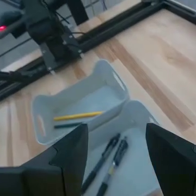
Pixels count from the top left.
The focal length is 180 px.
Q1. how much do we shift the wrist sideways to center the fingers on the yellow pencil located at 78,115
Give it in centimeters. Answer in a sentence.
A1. Seen from the wrist camera, the yellow pencil located at 78,115 is offset from the fingertips by 6.2 cm left.

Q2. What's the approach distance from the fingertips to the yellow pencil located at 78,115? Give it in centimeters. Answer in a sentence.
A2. Along the gripper's pointing direction, the yellow pencil located at 78,115 lies ahead of the fingertips by 28.7 cm.

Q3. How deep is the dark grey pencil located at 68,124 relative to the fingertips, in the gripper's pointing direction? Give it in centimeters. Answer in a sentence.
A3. Along the gripper's pointing direction, the dark grey pencil located at 68,124 lies ahead of the fingertips by 27.8 cm.

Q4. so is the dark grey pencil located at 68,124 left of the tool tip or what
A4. Yes

